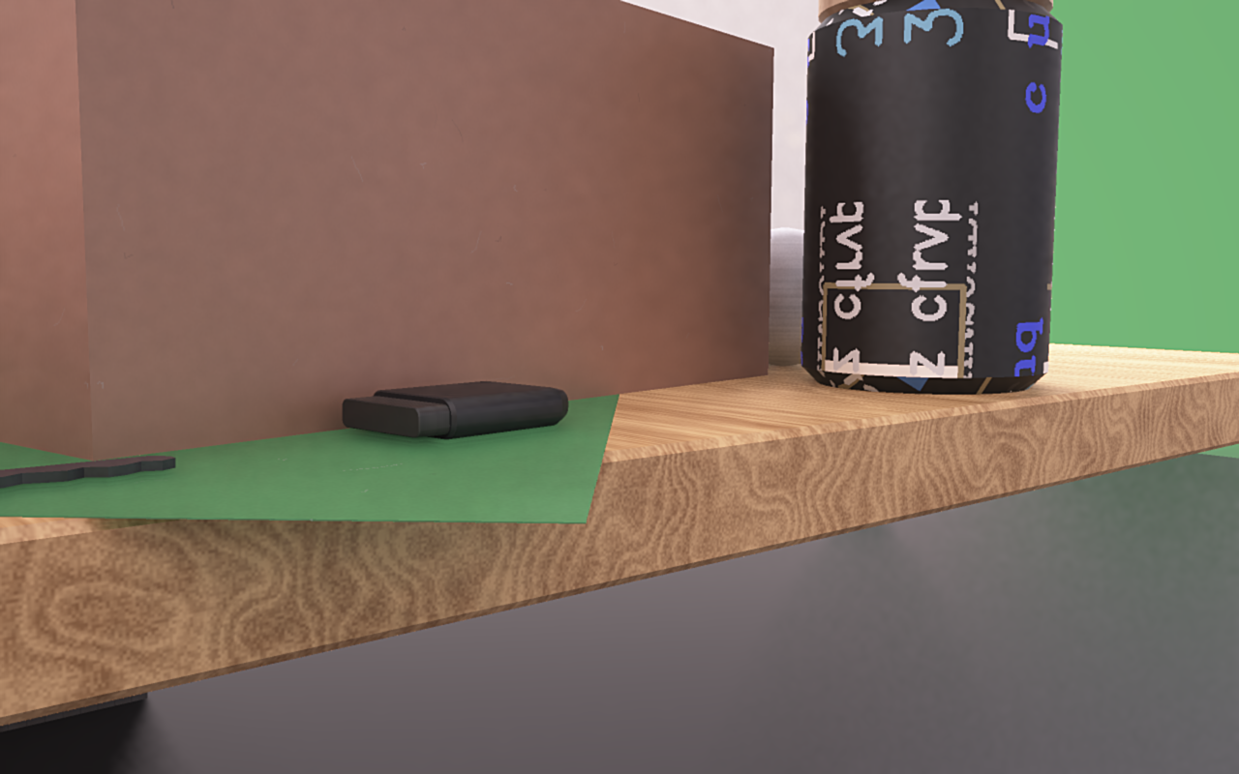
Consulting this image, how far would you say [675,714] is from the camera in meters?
1.83

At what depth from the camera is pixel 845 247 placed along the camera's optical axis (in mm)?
372

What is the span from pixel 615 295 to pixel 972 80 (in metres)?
0.13

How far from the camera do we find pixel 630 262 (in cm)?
36.1

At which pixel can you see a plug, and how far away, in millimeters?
(456, 409), 256 millimeters

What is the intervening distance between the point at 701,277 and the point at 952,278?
0.08m

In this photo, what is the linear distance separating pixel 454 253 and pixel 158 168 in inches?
3.32

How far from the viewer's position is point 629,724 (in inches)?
70.45

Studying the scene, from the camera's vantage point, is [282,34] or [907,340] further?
[907,340]

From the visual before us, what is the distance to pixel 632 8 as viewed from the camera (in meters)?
0.35

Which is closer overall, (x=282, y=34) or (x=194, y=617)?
(x=194, y=617)

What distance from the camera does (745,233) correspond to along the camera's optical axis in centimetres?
41.3

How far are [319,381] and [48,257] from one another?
6.3 centimetres

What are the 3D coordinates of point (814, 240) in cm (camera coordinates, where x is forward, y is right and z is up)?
(38.6, 6.5, 4.9)

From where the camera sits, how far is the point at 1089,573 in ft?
8.92

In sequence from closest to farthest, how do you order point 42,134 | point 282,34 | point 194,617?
point 194,617
point 42,134
point 282,34

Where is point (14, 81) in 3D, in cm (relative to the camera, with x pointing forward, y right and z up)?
(23.6, -12.4, 6.3)

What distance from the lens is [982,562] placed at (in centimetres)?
281.3
